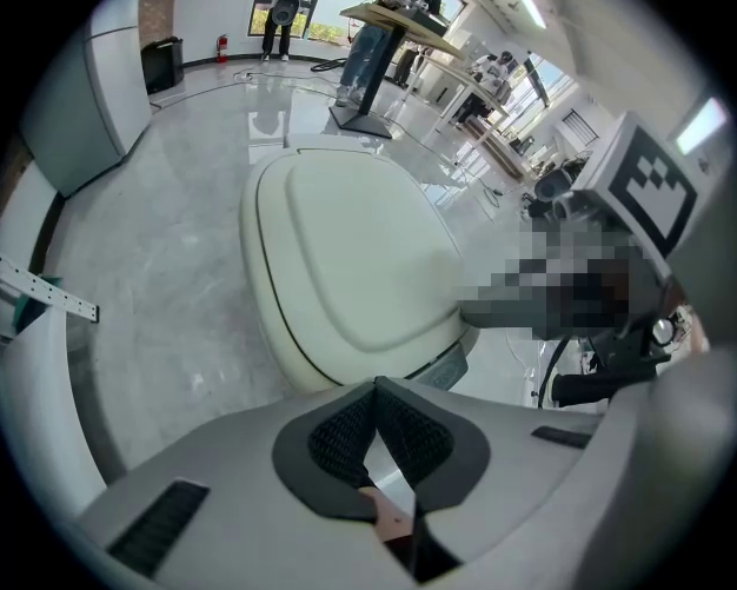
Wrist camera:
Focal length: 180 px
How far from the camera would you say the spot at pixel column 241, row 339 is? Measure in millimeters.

407

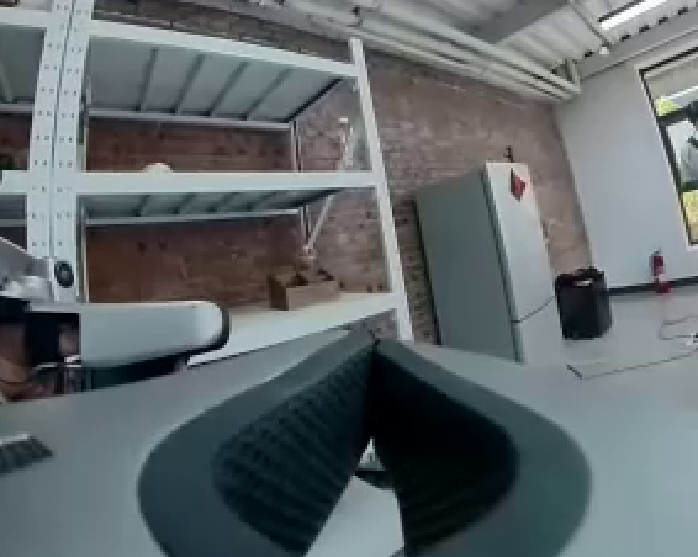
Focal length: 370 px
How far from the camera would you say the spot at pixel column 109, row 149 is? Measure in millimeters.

1249

